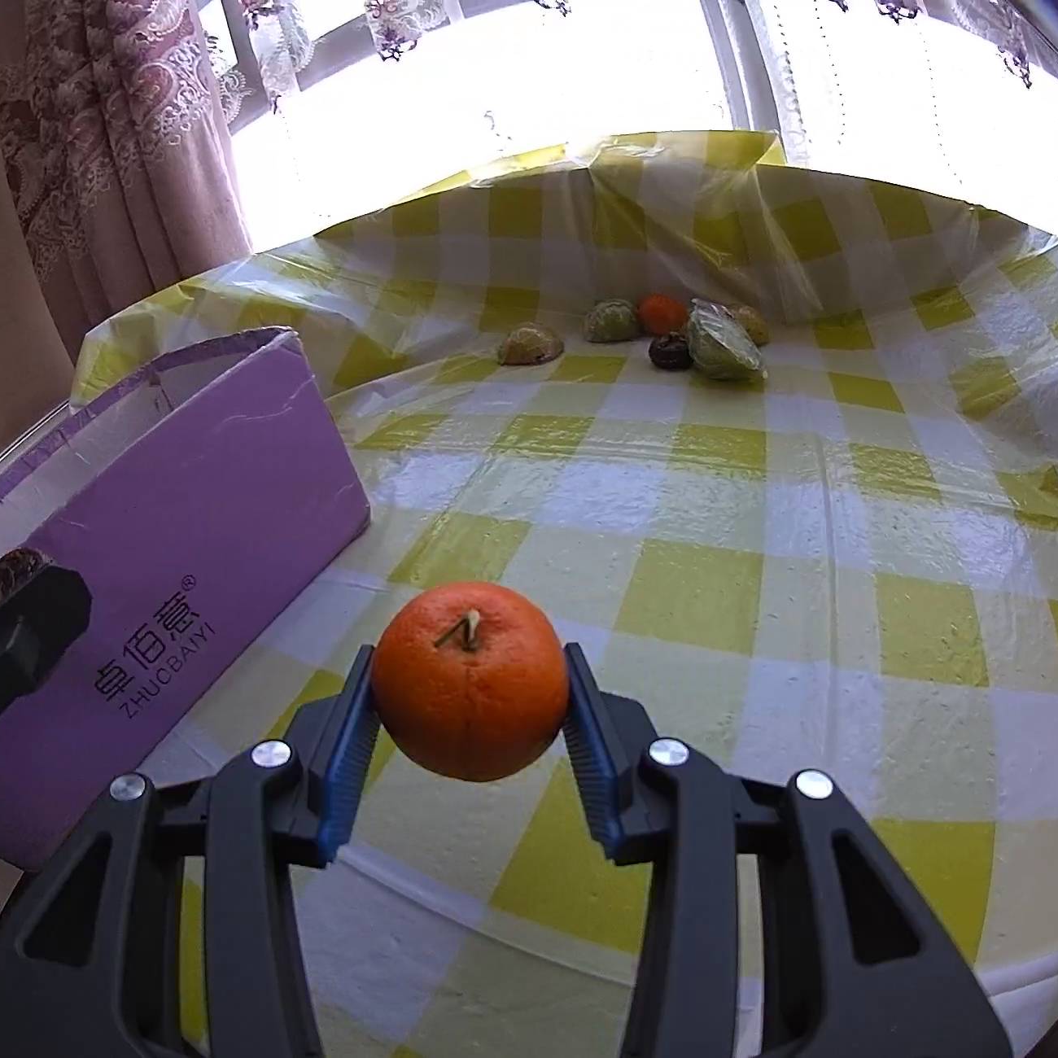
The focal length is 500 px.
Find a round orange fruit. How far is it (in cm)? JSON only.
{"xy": [467, 670], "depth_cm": 9.2}
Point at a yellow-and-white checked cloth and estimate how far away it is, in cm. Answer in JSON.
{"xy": [861, 567], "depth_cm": 17.4}
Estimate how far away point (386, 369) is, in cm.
46.8
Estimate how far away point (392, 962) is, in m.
0.111
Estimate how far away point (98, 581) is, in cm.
15.7
